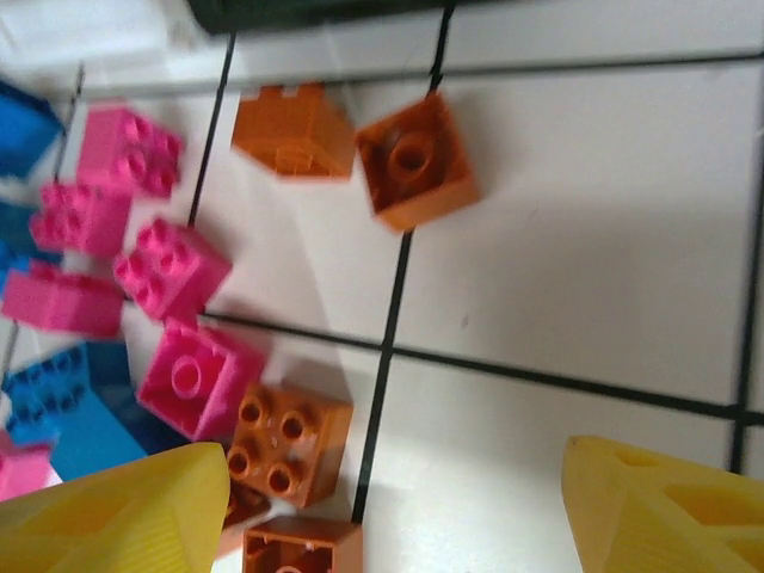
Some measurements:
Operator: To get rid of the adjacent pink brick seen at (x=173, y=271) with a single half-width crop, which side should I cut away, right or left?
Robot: left
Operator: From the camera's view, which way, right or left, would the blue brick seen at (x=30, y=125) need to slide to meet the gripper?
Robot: right
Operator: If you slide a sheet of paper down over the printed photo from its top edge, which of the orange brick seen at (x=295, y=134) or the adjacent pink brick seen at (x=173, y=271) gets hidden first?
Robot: the orange brick
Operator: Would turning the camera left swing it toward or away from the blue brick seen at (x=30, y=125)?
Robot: toward
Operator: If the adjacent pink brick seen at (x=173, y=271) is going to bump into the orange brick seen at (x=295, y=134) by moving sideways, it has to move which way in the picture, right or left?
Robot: right
